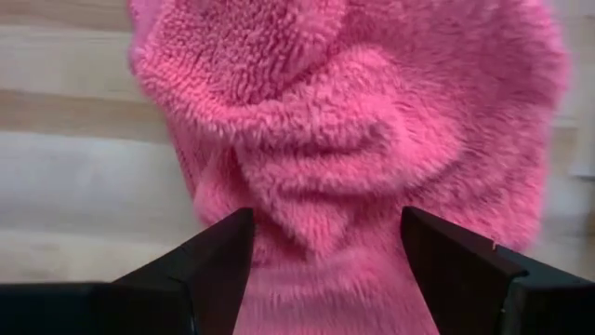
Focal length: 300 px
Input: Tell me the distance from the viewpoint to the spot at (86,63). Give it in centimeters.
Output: approx. 13.0 cm
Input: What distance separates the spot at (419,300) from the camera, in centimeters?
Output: approx. 11.6 cm
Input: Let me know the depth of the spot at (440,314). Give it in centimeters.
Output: approx. 8.2 cm
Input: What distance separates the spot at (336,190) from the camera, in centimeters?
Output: approx. 10.2 cm
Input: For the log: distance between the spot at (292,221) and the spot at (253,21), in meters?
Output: approx. 0.065 m
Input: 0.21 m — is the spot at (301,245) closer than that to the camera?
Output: yes
